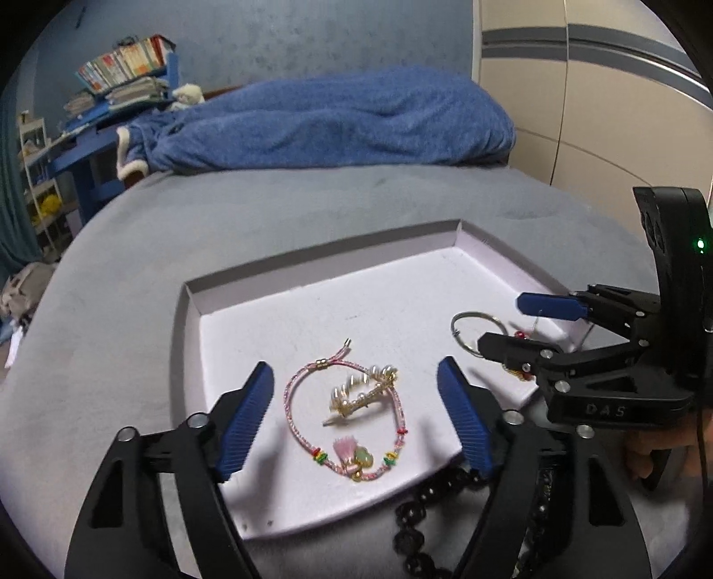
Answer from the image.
1. Estimate the camera's range to the point at x=479, y=485. Use meters. Leave out the unit.
0.109
2. In this picture, how far from the camera is the point at x=485, y=373 in meters? Leave out the unit.
0.171
3. How far into the scene is the point at x=506, y=189, counting from the camera in meters? Leave out the unit.
0.593
4. What's the camera's distance to the point at x=206, y=454 in meters? Leave out the unit.
0.060
5. Okay, the point at x=141, y=256 versus the point at x=379, y=515: which one's closer to the camera?
point at x=379, y=515
6. Estimate the distance between the camera and the point at x=182, y=472. Use meters. Leave out the unit.
0.050
